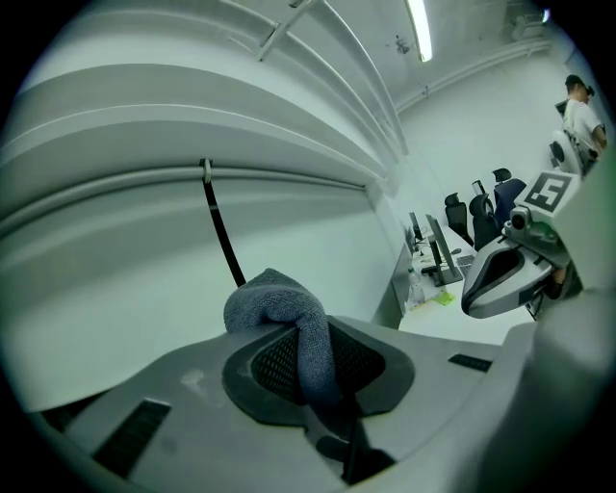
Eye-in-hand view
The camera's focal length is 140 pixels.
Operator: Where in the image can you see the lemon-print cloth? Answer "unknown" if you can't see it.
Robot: unknown
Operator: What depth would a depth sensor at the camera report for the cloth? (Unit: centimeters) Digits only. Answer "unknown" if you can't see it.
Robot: 8.5
